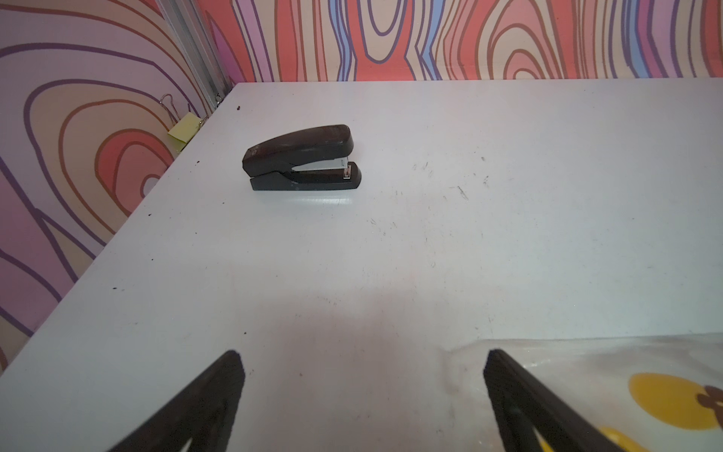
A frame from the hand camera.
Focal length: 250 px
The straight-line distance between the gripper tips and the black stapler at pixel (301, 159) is 6 inches.
